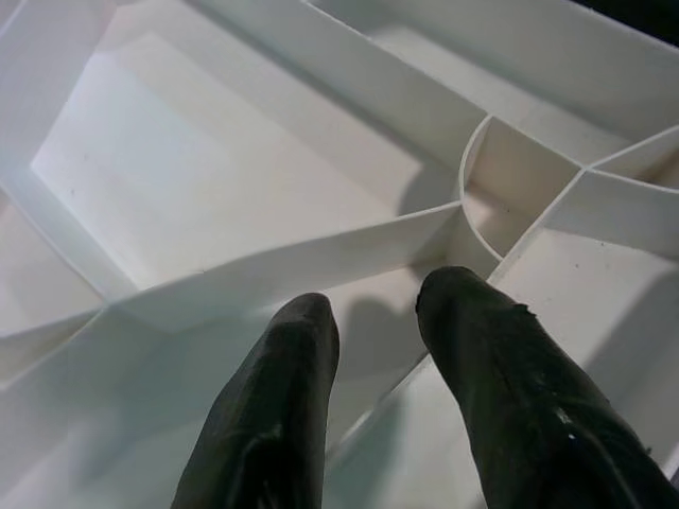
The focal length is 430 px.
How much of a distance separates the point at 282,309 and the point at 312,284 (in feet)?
0.178

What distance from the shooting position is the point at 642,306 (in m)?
0.149

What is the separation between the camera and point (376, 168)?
184 mm

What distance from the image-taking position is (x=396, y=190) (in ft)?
0.588

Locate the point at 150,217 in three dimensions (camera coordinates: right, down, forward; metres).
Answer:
(-0.085, -0.017, 0.183)

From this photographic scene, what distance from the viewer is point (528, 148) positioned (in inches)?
5.61

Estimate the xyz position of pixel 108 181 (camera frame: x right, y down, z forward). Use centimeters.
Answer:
(-10.9, -3.5, 19.4)

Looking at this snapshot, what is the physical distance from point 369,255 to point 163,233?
92mm

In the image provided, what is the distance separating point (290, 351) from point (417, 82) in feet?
0.419

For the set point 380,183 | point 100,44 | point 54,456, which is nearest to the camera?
point 54,456

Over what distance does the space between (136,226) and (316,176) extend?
80mm

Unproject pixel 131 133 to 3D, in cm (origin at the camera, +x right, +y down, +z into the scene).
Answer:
(-10.5, -6.1, 20.6)

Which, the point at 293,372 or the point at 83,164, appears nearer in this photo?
the point at 293,372

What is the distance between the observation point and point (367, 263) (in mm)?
147

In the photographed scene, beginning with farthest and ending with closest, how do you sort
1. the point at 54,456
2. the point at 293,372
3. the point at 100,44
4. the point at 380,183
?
the point at 100,44
the point at 380,183
the point at 54,456
the point at 293,372

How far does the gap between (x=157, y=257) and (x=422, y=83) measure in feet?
0.410

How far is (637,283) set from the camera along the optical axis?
153mm

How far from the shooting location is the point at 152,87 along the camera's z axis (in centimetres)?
21.6

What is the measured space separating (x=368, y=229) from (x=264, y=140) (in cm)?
8.7

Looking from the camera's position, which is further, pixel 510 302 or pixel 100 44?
pixel 100 44

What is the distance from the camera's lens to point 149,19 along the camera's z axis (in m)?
0.236

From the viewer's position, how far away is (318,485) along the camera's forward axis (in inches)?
2.69

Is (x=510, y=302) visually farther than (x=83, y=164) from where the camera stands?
No
